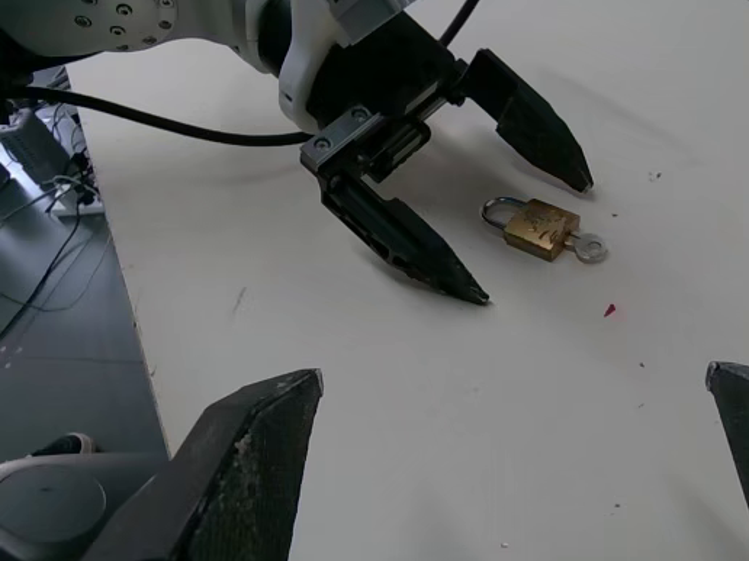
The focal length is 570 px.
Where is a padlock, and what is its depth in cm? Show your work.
Location: (540, 228)
Edge pixels: (484, 208), (605, 254)
Span in pixels = sqrt((605 - 484)^2 + (254 - 208)^2) = 129 px
Physical span ≈ 5.8 cm
Distance = focal length * physical span / span in pixels = 570 * 5.8 / 129 = 25.6 cm
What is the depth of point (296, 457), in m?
0.089
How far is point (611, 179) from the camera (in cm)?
25.8
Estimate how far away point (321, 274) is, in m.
0.243
